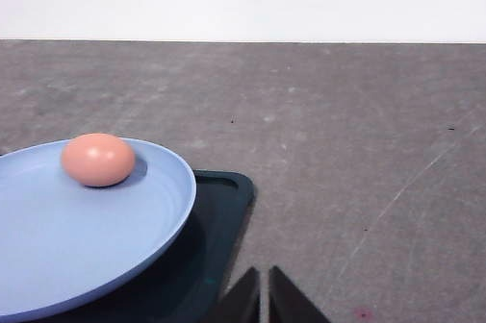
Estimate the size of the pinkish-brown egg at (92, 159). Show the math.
True size: about 5.5 cm
Edge pixels: (61, 159), (134, 159)
Size in pixels = 134 - 61 = 73 px
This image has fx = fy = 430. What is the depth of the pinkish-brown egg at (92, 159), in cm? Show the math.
Depth = focal length * true size / size in pixels = 430 * 5.5 / 73 = 32.4 cm
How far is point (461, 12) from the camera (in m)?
0.658
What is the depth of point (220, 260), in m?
0.288
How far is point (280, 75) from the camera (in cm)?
59.3
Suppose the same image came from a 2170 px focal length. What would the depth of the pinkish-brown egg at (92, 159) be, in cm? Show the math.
Depth = focal length * true size / size in pixels = 2170 * 5.5 / 73 = 163.5 cm
